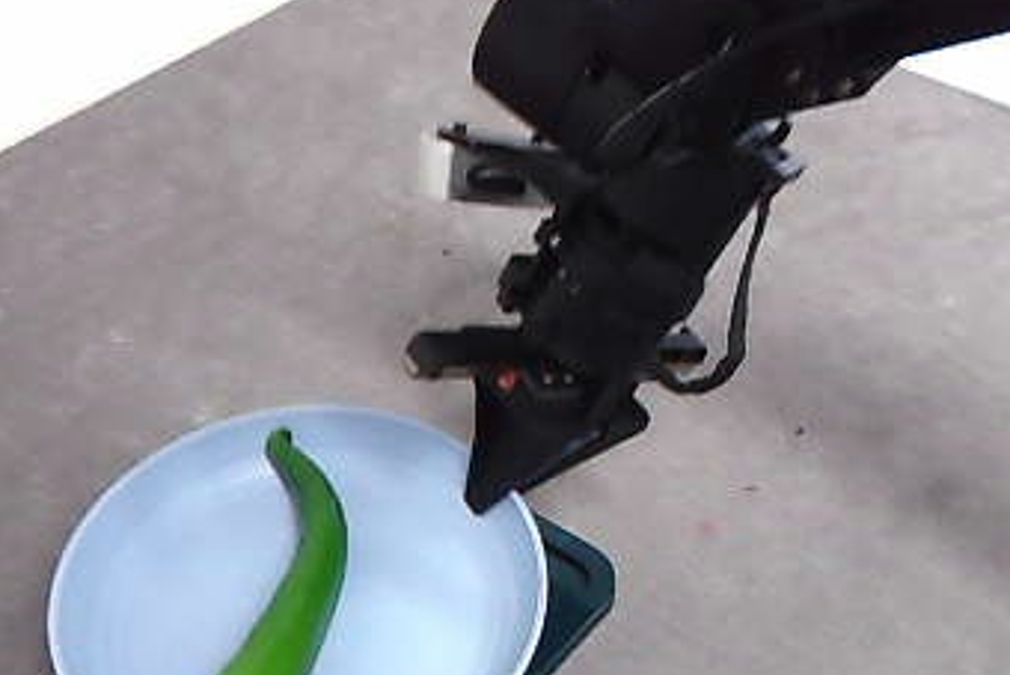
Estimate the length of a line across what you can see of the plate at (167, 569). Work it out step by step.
Actual size ≈ 21.2 cm
Edges: (48, 640), (545, 564)
Apparent size = √((545 − 48)² + (640 − 564)²) = 503 px
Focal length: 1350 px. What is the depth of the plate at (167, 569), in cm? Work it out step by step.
Depth = focal length × actual size / apparent size = 1350 × 21.2 / 503 = 56.9 cm
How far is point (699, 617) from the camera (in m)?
0.62
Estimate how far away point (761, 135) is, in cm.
47.2
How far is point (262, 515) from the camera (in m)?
0.64
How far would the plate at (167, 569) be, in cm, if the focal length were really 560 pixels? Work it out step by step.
Depth = focal length × actual size / apparent size = 560 × 21.2 / 503 = 23.6 cm
